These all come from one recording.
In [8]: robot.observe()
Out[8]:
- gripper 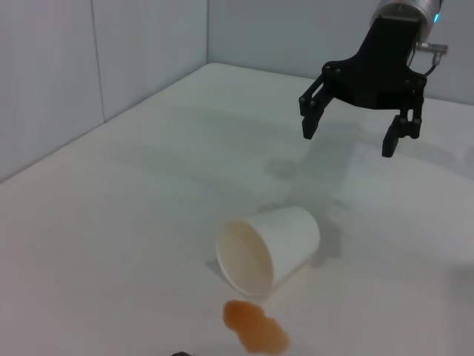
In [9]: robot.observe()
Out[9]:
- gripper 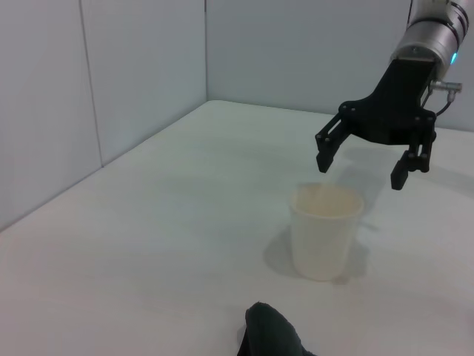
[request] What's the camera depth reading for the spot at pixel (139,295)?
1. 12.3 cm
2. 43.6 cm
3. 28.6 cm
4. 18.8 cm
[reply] 2.
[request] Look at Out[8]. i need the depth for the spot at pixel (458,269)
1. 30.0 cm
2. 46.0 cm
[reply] 2.
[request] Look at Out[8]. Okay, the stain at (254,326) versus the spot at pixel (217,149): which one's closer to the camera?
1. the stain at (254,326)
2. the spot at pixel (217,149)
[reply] 1.
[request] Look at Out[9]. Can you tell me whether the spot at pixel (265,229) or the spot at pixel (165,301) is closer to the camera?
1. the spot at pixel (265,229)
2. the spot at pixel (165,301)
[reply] 2.
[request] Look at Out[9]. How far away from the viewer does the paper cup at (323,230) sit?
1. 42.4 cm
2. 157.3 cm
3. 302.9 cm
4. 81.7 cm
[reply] 1.
